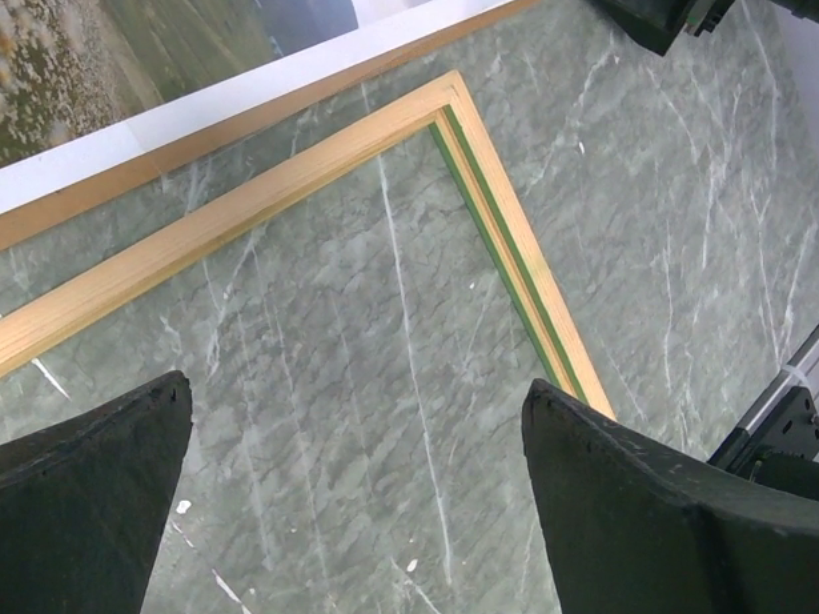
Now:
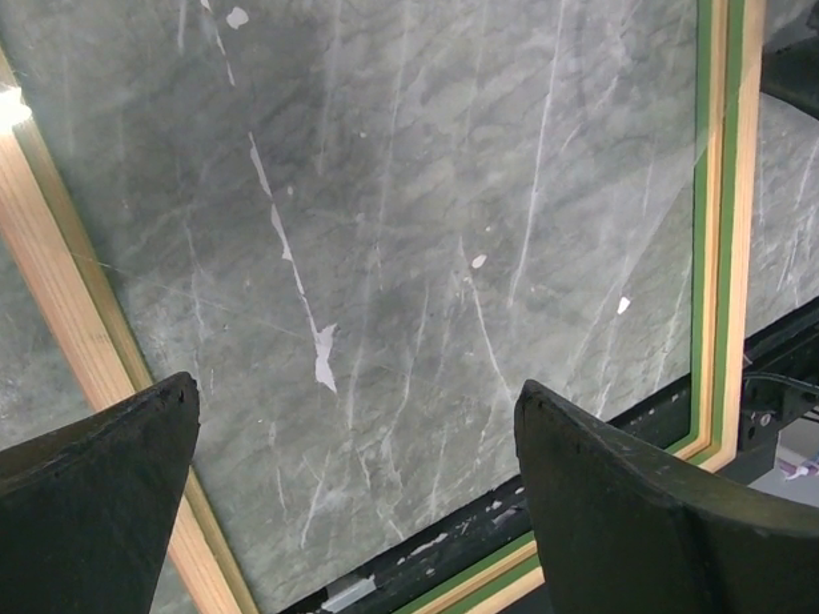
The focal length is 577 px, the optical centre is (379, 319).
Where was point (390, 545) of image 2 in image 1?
out of view
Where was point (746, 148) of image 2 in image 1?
[596, 398]
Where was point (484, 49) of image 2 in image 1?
[364, 432]
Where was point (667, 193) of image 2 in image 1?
hidden
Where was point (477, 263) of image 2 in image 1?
[411, 567]
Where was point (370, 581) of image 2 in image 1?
out of view
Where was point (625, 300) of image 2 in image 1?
hidden
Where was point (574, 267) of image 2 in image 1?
[493, 530]
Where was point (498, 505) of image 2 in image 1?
out of view
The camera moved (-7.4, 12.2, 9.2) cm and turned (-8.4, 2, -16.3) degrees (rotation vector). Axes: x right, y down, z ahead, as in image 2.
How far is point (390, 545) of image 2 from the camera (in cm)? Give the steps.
Match in image 1: out of view, so can't triangulate
Depth ≈ 30.3 cm
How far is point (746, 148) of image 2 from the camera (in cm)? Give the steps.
Match in image 1: (596, 398)
Lens distortion: small
With the camera's turn undone = (596, 398) rotated by (8.4, -2, 16.3) degrees = (552, 367)
Parallax in y = 367 - 148 = 219 px
Pixels from centre = 367 - 319 = 48 px
Depth = (focal length * move down - pixels from centre * move ahead) / parallax = (577 * 12.2 - 48 * 9.2) / 219 = (7039.4 - 441.6) / 219 = 6597.8 / 219 = 30.1 cm
